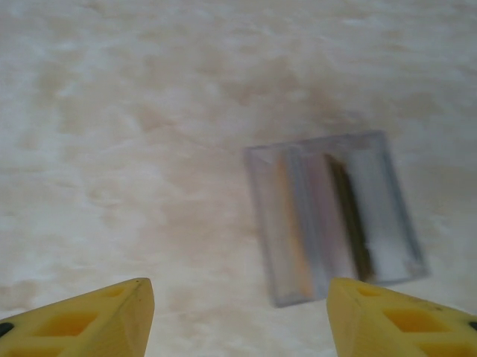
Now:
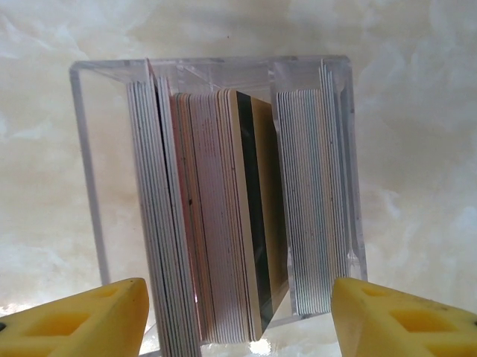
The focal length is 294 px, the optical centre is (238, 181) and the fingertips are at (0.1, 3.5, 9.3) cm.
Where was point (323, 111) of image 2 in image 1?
[374, 165]
